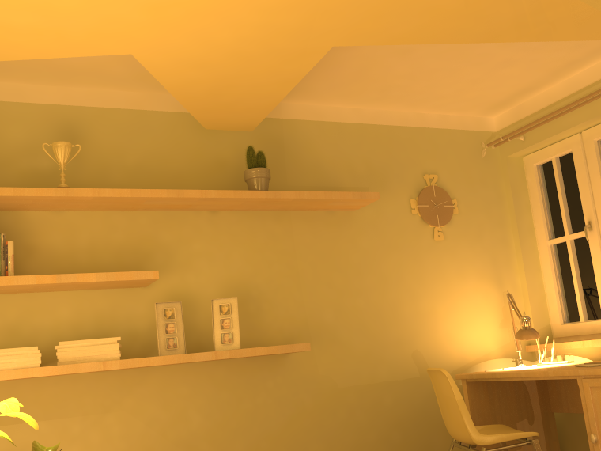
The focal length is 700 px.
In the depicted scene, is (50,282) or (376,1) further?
(50,282)

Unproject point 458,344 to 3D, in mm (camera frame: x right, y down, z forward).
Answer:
(973, 733, 4324)

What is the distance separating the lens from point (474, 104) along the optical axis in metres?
4.54

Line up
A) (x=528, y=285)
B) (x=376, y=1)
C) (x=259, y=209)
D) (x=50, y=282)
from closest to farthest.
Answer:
1. (x=376, y=1)
2. (x=50, y=282)
3. (x=259, y=209)
4. (x=528, y=285)

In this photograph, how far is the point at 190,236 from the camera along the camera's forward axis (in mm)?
3770

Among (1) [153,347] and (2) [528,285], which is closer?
(1) [153,347]

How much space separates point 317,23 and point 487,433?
2.32 meters

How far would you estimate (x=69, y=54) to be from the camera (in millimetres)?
2759

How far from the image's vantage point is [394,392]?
4.07 meters

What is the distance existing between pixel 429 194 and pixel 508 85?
0.82 meters

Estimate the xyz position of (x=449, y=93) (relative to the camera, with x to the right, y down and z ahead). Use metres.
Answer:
(0.92, -0.81, 4.29)

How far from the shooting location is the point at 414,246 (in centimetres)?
435

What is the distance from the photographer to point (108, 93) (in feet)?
12.3

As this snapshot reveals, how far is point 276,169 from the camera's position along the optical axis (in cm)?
407

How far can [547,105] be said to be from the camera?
439 cm

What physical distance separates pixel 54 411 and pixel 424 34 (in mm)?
2388

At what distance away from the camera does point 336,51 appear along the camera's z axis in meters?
3.54

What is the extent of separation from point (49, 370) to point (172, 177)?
1.21 metres

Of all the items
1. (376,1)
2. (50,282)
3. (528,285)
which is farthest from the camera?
(528,285)

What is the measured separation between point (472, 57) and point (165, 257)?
1965 millimetres

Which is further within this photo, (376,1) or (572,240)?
(572,240)

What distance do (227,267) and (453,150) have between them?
179 cm

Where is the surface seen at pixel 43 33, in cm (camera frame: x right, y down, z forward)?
(-94, -70, 258)
